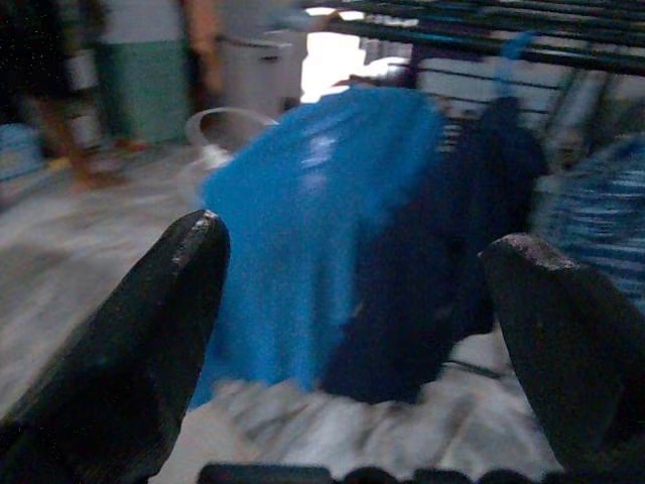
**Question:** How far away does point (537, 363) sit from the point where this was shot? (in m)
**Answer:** 0.081

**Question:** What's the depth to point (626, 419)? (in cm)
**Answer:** 6.3

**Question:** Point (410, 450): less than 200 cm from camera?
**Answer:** yep

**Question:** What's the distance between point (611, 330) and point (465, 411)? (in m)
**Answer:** 1.052

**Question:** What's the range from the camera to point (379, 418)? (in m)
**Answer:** 0.952

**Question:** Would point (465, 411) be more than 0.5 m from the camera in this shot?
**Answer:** yep

